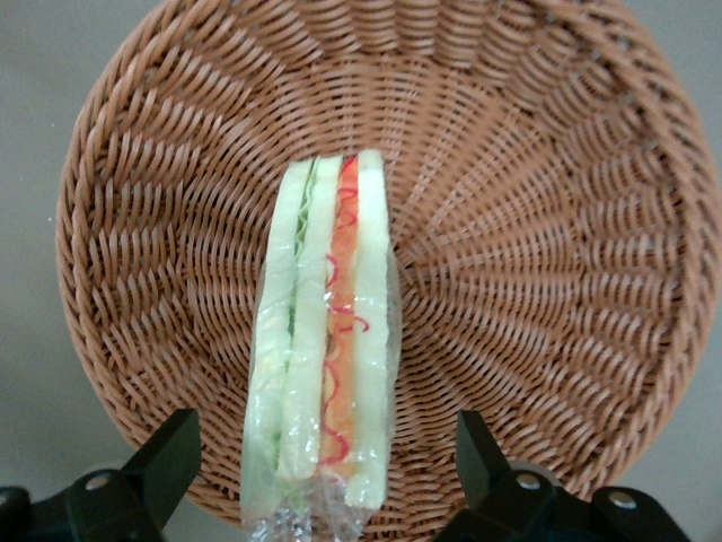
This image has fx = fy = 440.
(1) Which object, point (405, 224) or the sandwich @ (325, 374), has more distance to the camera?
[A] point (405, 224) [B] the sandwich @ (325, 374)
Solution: A
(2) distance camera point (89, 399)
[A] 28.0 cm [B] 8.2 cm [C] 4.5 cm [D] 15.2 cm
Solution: A
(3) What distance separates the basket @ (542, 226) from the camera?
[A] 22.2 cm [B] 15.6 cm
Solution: A
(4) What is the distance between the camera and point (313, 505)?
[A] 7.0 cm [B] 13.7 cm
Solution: B
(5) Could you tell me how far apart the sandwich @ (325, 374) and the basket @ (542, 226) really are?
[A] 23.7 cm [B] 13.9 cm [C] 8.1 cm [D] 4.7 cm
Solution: B
